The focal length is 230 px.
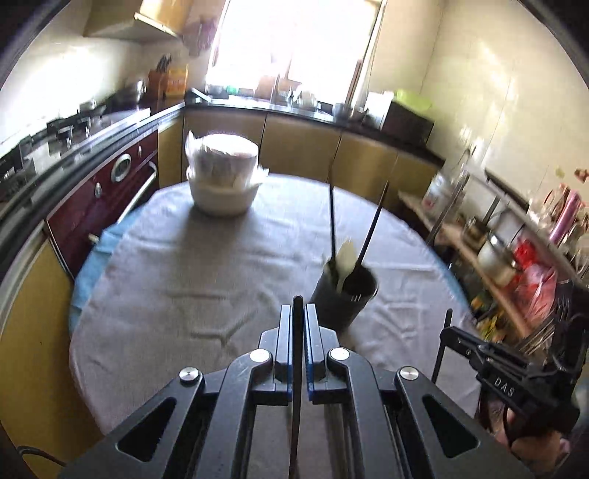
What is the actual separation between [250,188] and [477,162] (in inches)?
58.13

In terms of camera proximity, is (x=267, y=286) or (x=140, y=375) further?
(x=267, y=286)

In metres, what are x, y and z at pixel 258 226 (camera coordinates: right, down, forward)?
(-0.080, -0.060, 0.502)

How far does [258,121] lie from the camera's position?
1005 mm

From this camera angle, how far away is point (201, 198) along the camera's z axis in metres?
0.451

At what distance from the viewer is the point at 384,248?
1.827ft

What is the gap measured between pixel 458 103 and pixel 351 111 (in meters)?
0.870

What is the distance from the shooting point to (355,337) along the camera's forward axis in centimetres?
34.1

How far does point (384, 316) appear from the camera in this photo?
38.7 cm

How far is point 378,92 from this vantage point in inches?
55.31

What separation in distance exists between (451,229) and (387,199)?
63.8cm

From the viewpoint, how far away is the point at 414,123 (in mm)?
1263

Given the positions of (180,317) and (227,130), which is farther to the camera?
(227,130)

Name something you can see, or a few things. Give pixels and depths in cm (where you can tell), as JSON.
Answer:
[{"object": "round table", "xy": [177, 280], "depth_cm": 33.9}, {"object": "black utensil holder", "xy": [344, 299], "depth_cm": 27.0}, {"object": "dark chopstick", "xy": [297, 332]}, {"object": "dark red oven", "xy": [107, 192], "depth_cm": 37.8}]

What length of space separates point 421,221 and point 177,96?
1.802 meters

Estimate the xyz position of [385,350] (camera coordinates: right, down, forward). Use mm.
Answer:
(152, 162, 331)

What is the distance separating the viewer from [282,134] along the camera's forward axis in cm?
107.4

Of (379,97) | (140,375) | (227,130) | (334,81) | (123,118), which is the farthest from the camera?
(334,81)
